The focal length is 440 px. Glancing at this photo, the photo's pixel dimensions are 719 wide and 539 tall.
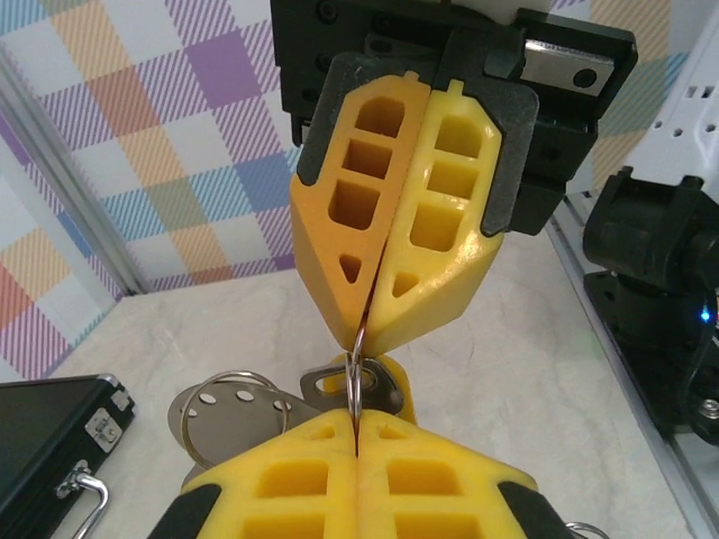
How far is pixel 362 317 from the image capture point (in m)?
0.094

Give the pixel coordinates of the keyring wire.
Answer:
(353, 382)

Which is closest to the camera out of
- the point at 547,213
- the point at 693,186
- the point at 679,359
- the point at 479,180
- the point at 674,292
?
the point at 479,180

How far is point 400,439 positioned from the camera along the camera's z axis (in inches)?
3.03

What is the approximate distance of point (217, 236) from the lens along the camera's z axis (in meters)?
0.787

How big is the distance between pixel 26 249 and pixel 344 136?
761 millimetres

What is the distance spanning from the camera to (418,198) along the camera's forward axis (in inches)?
3.90

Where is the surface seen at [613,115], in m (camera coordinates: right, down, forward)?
(0.353, -0.211, 0.591)

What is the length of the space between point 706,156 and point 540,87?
0.248 meters

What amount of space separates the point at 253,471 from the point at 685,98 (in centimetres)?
38.0

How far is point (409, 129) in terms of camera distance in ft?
0.337

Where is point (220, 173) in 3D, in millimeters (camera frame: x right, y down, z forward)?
(-217, -160, 721)

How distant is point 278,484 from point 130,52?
0.734 metres

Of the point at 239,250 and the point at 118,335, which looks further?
the point at 239,250

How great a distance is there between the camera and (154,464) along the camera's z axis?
0.431 metres

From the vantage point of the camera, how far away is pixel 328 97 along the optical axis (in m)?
0.106

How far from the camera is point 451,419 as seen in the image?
38.2 cm

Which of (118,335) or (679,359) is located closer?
(679,359)
